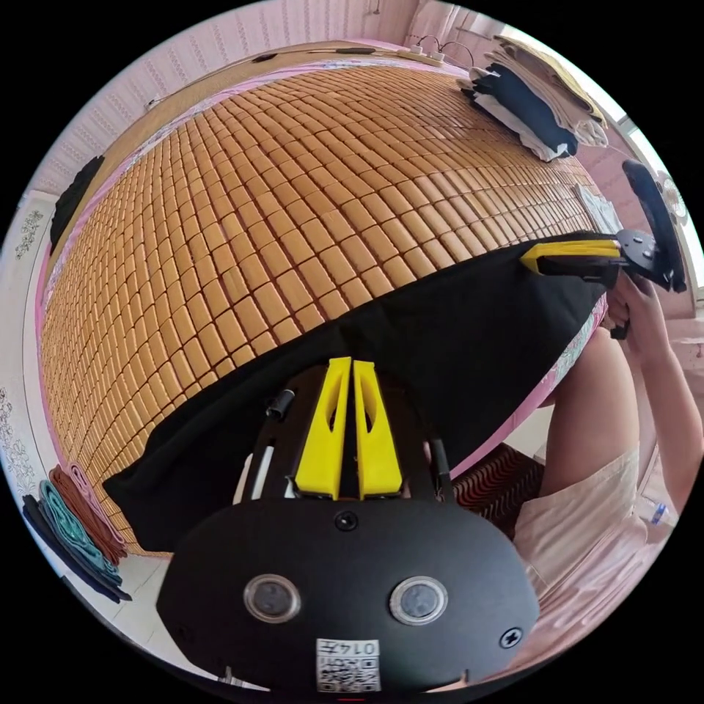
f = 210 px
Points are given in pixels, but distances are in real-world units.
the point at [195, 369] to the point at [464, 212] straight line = 405 mm
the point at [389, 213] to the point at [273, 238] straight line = 147 mm
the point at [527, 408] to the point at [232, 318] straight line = 419 mm
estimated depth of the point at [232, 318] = 207 mm
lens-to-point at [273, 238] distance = 214 mm
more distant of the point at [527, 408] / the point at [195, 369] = the point at [527, 408]
